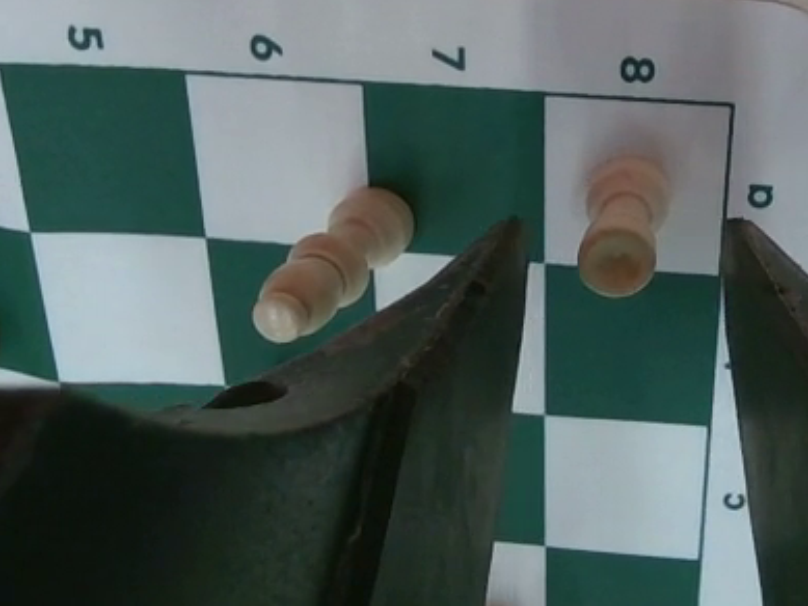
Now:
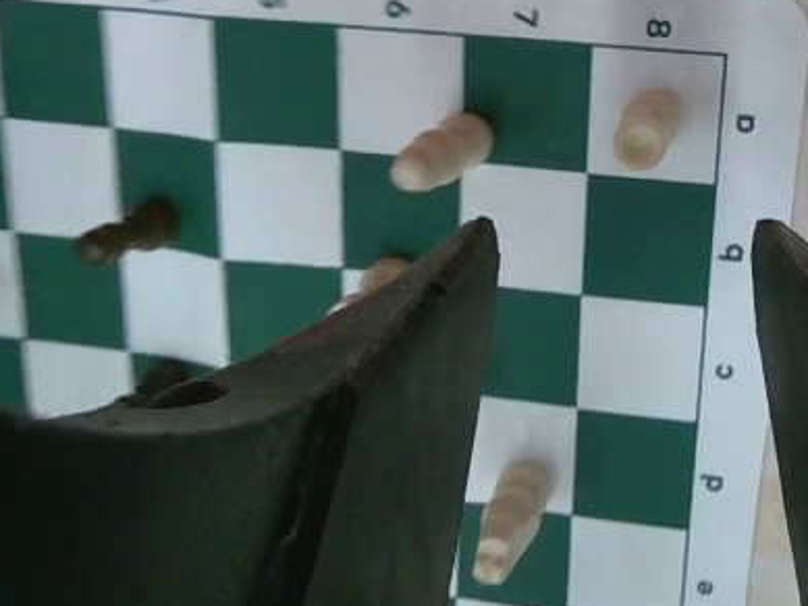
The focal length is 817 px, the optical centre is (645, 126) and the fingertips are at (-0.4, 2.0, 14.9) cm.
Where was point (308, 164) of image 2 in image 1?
[163, 258]
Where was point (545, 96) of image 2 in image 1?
[480, 163]
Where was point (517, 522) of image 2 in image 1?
out of view
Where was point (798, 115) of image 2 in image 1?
out of view
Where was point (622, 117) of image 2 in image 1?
[589, 189]
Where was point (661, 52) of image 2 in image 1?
[641, 103]
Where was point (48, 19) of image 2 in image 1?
out of view
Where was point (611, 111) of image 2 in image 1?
[574, 181]
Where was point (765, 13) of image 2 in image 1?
[787, 46]
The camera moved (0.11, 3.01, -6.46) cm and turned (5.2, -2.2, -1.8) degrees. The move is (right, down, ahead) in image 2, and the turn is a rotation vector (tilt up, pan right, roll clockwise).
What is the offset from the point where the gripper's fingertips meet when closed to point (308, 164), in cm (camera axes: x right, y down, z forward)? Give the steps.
Match in image 1: (163, 258)
Lens distortion: small
With the camera's turn undone = (163, 258) rotated by (-5.2, 2.2, 1.8) degrees = (191, 317)
Parallax in y = 317 - 164 = 153 px
Pixels from centre = 317 - 126 = 191 px
Depth = (focal length * move down - pixels from centre * move ahead) / parallax = (817 * 3.01 - 191 * (-6.46)) / 153 = (2459.17 - (-1233.86)) / 153 = 3693.03 / 153 = 24.1 cm
Right of the camera = (x - centre x) * depth / focal length = (308 - 645) * 24.1 / 817 = -9.9 cm
Down from the camera = (y - centre y) * depth / focal length = (164 - 126) * 24.1 / 817 = 1.1 cm
From the fingertips = (right, down, depth) - fingertips = (-9.9, 1.1, 24.1) - (-0.4, 2.0, 14.9) = (-9.5, -0.9, 9.2) cm
Would closing now pinch that exact spot? no
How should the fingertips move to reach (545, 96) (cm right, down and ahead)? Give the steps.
Match in image 1: (480, 163)
Lens distortion: small
With the camera's turn undone = (480, 163) rotated by (-5.2, 2.2, 1.8) degrees = (509, 233)
Parallax in y = 233 - 96 = 137 px
Pixels from centre = 233 - 126 = 107 px
Depth = (focal length * move down - pixels from centre * move ahead) / parallax = (817 * 3.01 - 107 * (-6.46)) / 137 = (2459.17 - (-691.22)) / 137 = 3150.39 / 137 = 23.0 cm
Right of the camera = (x - centre x) * depth / focal length = (545 - 645) * 23.0 / 817 = -2.8 cm
Down from the camera = (y - centre y) * depth / focal length = (96 - 126) * 23.0 / 817 = -0.8 cm
From the fingertips = (right, down, depth) - fingertips = (-2.8, -0.8, 23.0) - (-0.4, 2.0, 14.9) = (-2.4, -2.8, 8.1) cm
Would closing now pinch that exact spot? no
